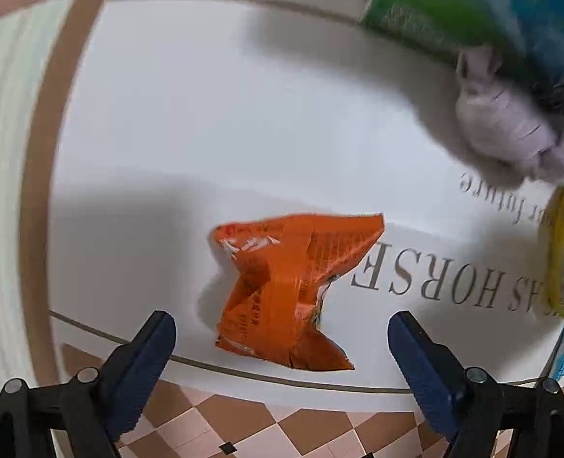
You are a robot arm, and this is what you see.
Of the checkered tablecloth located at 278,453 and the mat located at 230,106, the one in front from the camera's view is the mat.
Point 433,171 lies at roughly 14.4 cm from the camera.
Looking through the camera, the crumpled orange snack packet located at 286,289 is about 11.7 cm away.
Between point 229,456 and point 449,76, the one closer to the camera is point 449,76.
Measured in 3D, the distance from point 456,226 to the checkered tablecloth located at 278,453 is 19.8 cm.
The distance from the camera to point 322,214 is 14.5 cm.
